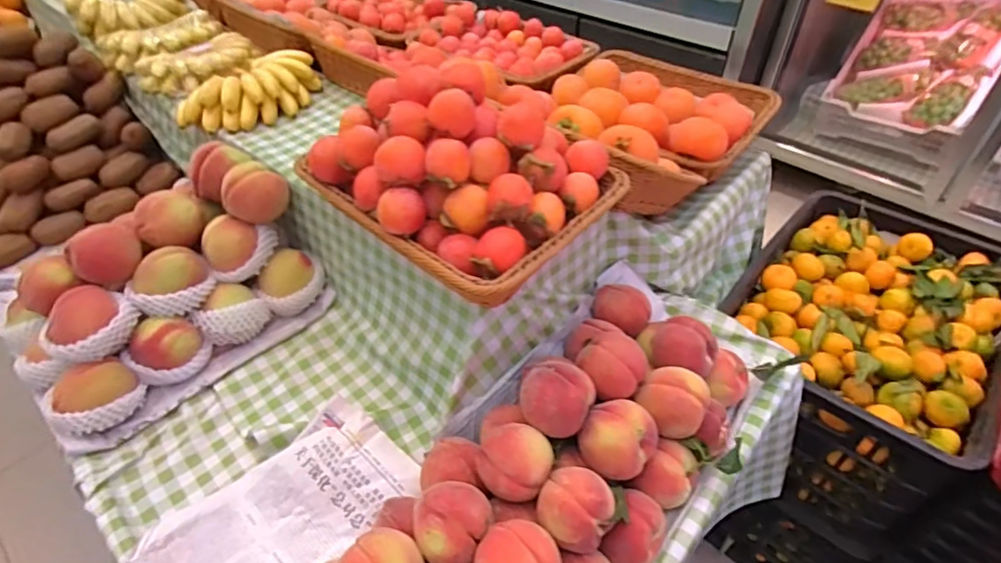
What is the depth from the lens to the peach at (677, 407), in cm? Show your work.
Edges: (634, 398), (710, 398)
Real size parallel to the image plane: about 7.7 cm
Size in the image = 710 - 634 = 76 px
Focal length: about 530 px
Distance from the camera = focal length * real size / size in the image = 530 * 7.7 / 76 = 53.7 cm
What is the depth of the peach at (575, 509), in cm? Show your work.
Edges: (576, 466), (576, 553)
Real size parallel to the image plane: about 7.7 cm
Size in the image = 553 - 466 = 87 px
Distance from the camera = focal length * real size / size in the image = 530 * 7.7 / 87 = 46.9 cm
